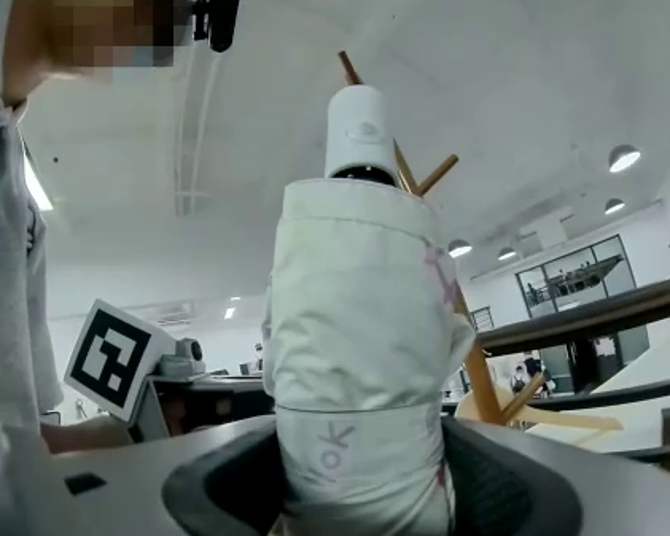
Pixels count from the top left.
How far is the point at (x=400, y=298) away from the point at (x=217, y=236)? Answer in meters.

~3.803 m.

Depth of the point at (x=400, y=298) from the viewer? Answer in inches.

~3.2 in.

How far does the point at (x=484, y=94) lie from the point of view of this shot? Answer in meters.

~2.209 m.

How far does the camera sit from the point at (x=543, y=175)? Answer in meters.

~3.311 m.

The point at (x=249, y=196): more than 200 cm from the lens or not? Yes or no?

Yes.

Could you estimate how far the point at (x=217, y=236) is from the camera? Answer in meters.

~3.424 m.

